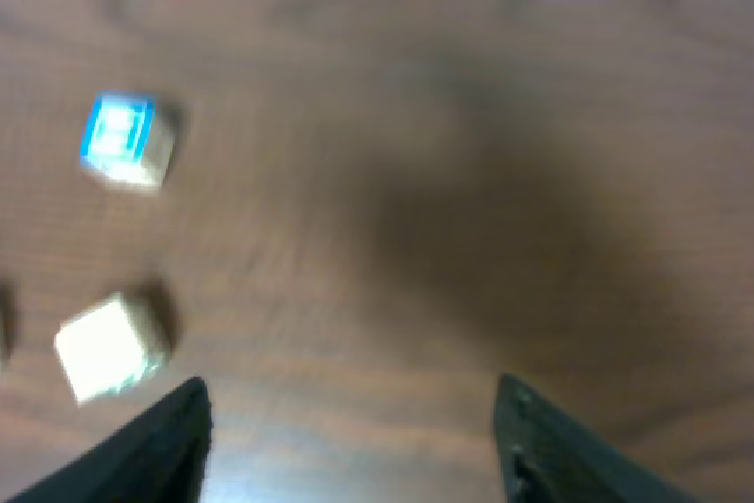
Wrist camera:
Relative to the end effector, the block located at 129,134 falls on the left.
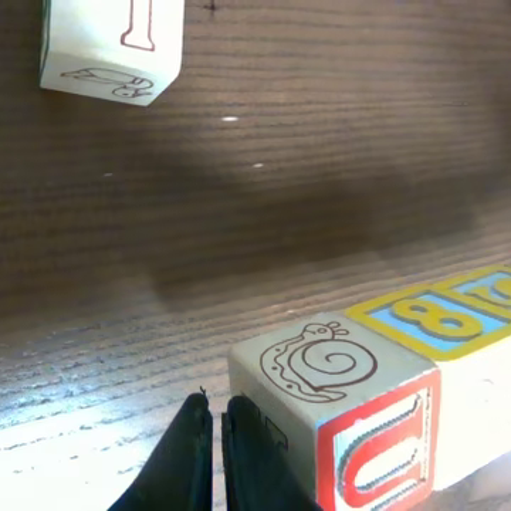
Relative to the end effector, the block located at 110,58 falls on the left.
